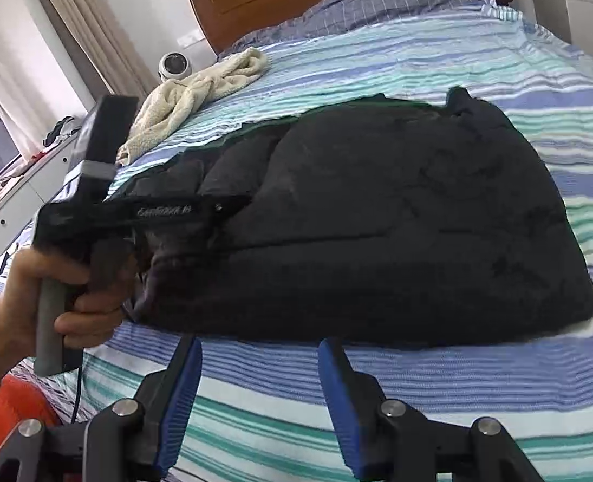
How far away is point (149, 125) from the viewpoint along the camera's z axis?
0.82 meters

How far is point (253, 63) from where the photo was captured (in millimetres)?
1000

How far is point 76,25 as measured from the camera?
1.60 meters

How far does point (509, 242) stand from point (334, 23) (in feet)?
4.88

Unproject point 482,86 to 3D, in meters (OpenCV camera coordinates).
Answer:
(0.303, -0.246, 0.434)

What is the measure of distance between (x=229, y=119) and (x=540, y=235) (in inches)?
25.12

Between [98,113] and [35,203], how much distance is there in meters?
2.16

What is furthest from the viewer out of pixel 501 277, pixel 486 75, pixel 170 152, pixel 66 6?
pixel 66 6

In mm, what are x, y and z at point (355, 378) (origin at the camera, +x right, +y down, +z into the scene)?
(19, 41, 95)

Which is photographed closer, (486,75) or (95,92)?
(486,75)

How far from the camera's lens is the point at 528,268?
0.15 metres

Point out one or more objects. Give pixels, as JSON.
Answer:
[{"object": "folded black puffer jacket", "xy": [383, 216]}]

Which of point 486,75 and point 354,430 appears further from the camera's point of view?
point 486,75

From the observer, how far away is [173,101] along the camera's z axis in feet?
2.91

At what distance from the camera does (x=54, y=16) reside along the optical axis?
1.49 metres

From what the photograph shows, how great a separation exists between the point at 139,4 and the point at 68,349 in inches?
102.25

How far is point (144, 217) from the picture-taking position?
18.7cm

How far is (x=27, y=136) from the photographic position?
1983 millimetres
